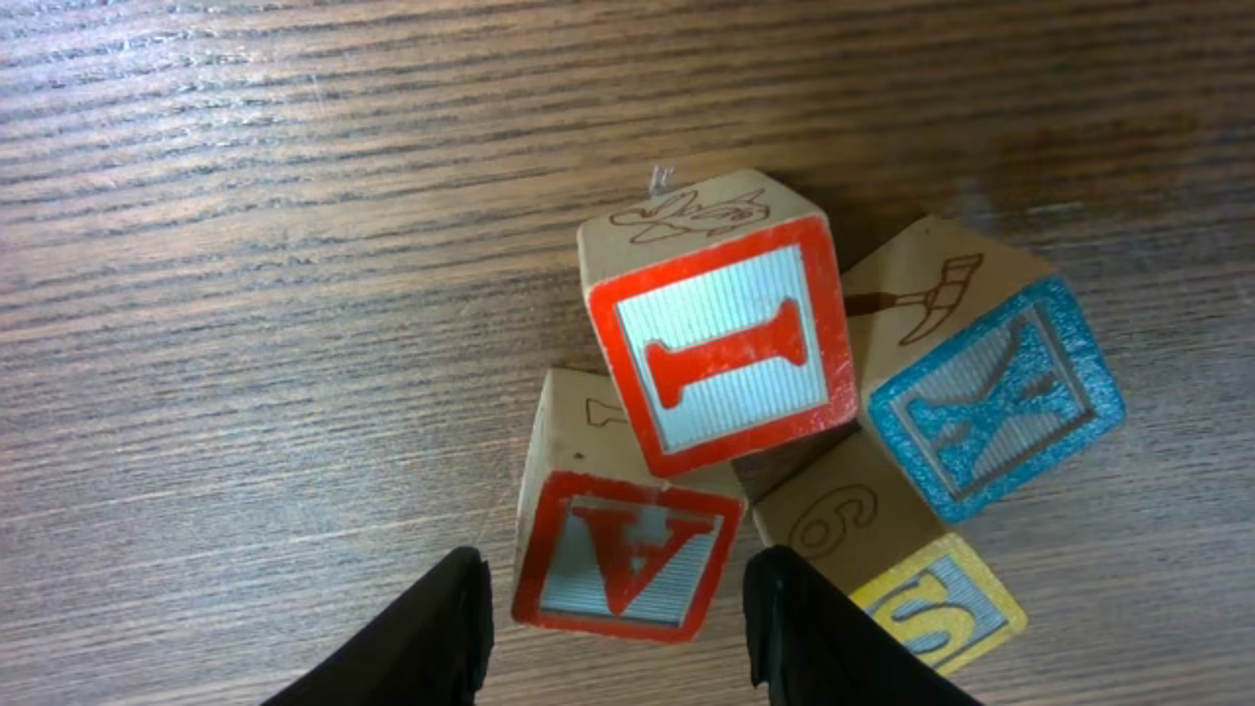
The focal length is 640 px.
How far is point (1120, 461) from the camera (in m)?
0.133
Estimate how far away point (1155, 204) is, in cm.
10.9
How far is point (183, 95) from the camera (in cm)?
8.9
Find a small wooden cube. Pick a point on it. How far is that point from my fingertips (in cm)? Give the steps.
Where the fingertips would meet: at (622, 580), depth ≈ 9.5 cm
Small wooden cube: at (708, 263), depth ≈ 7.4 cm
Ahead = object depth - fingertip depth = 7.4 - 9.5 = -2.1 cm
Right of the fingertips ≈ 1.0 cm
Down from the fingertips ≈ -4.4 cm
Straight-line distance = √(ahead² + right² + down²) = √((-2.1)² + 1.0² + (-4.4)²) = 5.0 cm
